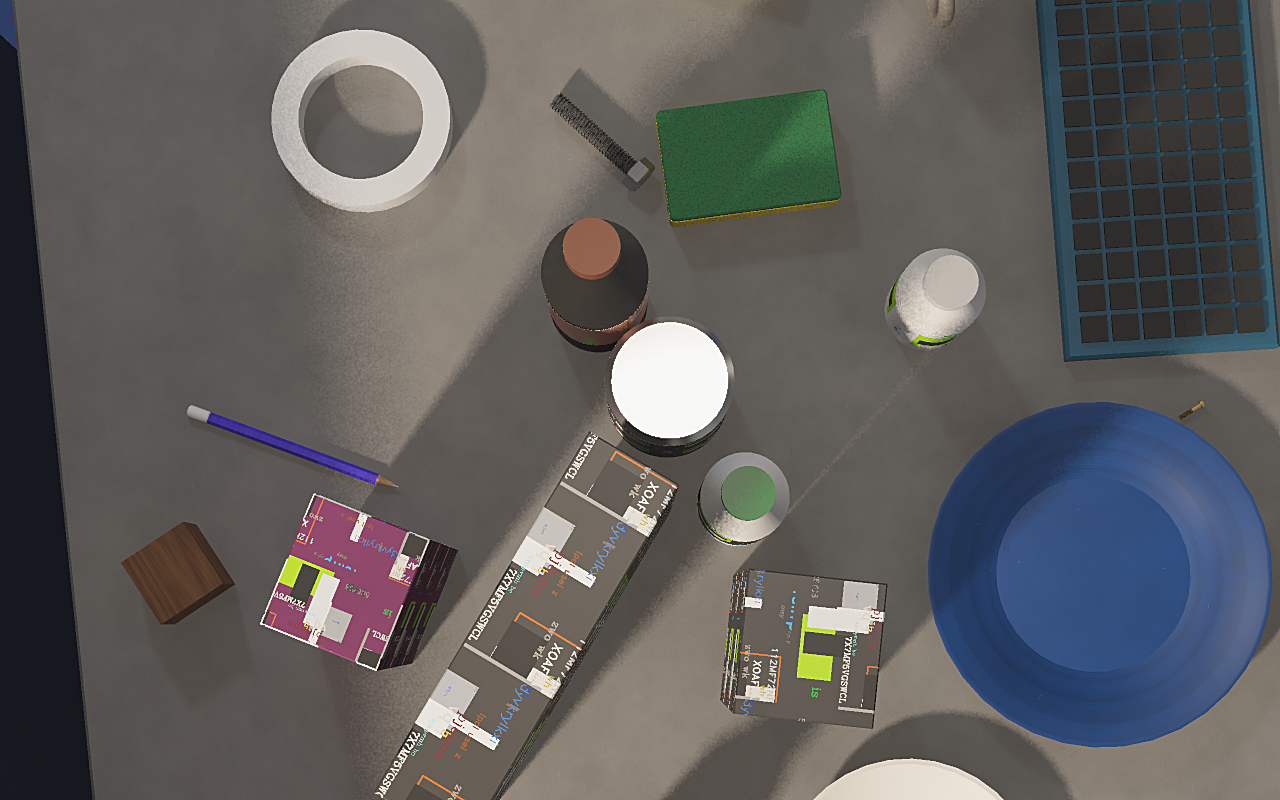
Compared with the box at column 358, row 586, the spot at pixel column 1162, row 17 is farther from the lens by 0.7 feet.
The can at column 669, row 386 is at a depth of 4.5 feet.
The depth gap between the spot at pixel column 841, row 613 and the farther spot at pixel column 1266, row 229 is 0.7 feet.
